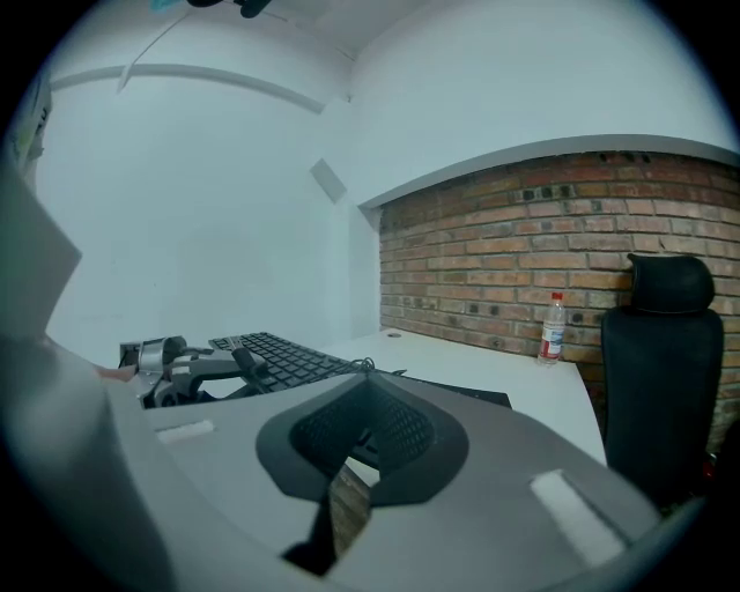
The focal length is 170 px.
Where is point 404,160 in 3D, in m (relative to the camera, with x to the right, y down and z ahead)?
(0.141, -0.567, 0.634)

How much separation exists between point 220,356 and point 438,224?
817 millimetres

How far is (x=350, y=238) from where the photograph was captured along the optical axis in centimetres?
87.4

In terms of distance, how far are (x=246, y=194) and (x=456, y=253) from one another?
0.979 metres

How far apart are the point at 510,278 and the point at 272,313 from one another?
100.4 centimetres

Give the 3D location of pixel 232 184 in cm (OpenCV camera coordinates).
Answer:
(-63.9, -50.4, 60.7)

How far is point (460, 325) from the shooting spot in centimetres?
65.9

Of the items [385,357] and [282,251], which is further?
[282,251]

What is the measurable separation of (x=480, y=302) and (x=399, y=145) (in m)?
0.759

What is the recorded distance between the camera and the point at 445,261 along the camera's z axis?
0.700 metres

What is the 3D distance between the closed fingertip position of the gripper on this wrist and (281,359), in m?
0.160

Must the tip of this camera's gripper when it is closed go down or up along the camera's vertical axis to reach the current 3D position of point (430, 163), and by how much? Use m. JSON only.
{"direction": "up", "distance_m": 0.544}

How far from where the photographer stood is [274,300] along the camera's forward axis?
0.775 meters

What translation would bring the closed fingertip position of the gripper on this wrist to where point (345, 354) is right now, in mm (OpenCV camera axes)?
(-88, 172, 510)

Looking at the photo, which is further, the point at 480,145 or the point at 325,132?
the point at 325,132

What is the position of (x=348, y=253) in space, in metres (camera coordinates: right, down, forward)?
(-0.113, -0.199, 0.870)

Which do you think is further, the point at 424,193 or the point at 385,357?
the point at 424,193

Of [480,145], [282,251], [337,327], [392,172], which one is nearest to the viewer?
[480,145]

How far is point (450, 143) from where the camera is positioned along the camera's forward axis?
0.486m

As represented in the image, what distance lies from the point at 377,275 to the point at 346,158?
68.6cm

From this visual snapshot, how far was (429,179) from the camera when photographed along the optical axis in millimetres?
619

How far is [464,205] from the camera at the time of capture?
621 millimetres

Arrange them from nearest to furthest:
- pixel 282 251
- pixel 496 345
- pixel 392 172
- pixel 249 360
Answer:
pixel 249 360, pixel 496 345, pixel 392 172, pixel 282 251

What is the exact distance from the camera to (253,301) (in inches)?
28.14

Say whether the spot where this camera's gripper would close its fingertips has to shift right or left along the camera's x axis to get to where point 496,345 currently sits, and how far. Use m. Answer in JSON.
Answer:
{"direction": "right", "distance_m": 0.473}

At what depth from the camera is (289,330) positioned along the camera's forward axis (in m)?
0.823

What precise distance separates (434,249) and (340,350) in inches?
22.94
